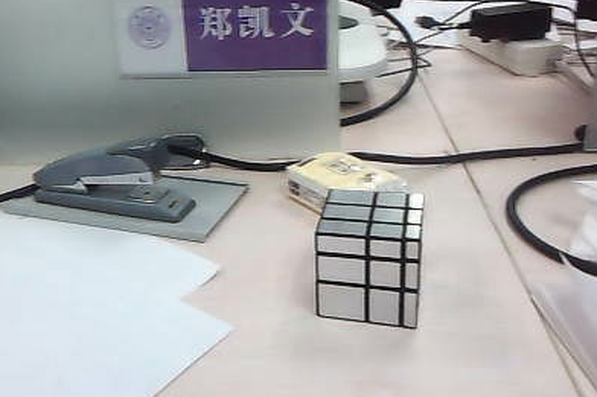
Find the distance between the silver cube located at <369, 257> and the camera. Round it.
38 cm
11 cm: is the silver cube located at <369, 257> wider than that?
no
